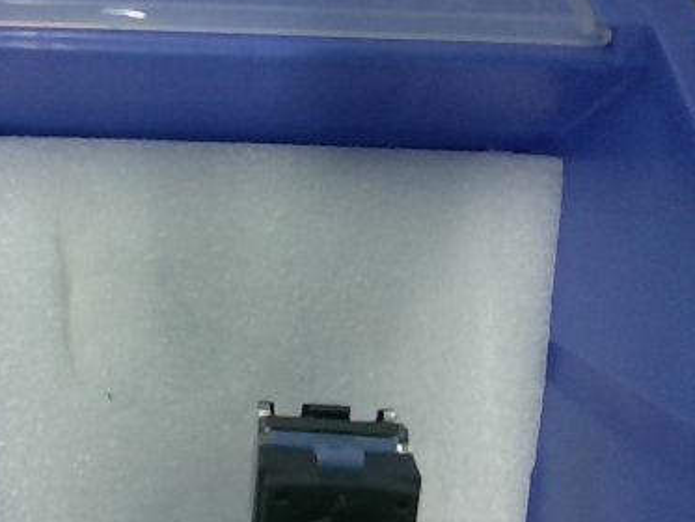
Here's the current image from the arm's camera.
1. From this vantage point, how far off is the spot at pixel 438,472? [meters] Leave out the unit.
0.246
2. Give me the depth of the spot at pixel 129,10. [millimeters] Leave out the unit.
183
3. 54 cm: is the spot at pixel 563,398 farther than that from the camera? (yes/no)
No
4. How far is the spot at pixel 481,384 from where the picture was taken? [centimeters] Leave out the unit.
24.5
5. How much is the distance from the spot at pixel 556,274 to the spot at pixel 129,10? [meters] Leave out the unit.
0.133
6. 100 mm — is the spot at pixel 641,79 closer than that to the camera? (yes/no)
No
